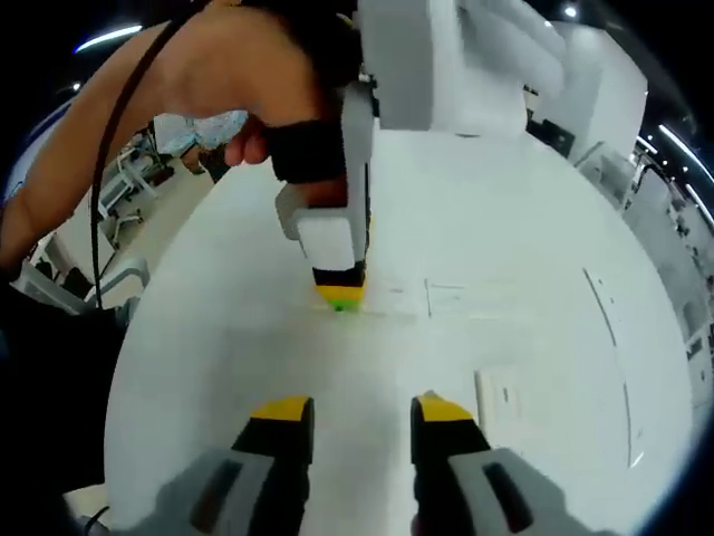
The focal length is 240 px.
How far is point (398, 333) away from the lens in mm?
171

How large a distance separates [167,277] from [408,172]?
357 millimetres

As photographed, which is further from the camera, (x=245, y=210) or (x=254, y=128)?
(x=245, y=210)

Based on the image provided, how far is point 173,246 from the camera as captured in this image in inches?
9.00

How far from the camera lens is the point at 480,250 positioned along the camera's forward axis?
0.228 m

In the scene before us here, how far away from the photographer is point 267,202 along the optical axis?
10.78 inches

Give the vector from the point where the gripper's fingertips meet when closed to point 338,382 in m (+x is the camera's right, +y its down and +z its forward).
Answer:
(-0.025, 0.011, 0.020)

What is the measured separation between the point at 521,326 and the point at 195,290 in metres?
0.306

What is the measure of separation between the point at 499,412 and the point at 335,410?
118 millimetres

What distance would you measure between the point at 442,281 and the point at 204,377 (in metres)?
0.214

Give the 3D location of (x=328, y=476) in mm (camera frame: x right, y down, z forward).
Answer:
(-19, 119, 109)

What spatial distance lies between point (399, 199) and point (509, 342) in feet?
0.674

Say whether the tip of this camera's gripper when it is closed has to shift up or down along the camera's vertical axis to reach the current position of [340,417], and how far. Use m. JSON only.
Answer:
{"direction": "down", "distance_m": 0.030}

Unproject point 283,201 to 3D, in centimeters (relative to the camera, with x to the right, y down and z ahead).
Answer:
(-3.0, -3.3, 8.8)

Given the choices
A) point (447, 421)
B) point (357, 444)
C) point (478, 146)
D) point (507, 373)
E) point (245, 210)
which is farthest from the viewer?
point (478, 146)

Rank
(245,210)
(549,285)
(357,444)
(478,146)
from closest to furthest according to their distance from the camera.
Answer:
(357,444) < (549,285) < (245,210) < (478,146)

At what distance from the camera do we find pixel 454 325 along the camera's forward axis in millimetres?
175

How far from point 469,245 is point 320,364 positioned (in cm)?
19.0

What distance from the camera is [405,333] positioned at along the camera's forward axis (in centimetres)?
17.1

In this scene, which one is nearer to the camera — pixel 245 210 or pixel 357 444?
pixel 357 444

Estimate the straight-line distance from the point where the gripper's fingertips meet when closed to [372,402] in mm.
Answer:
25

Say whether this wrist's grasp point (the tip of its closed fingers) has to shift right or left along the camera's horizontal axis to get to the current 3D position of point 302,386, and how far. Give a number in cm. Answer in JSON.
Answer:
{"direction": "left", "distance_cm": 4.9}

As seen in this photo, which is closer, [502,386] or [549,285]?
[502,386]

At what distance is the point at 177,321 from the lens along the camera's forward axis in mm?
168

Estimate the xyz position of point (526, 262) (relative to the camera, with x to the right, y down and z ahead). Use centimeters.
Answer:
(19.2, -2.4, 22.0)

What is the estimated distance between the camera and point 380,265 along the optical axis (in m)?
0.211

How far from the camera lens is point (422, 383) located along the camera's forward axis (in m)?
0.147
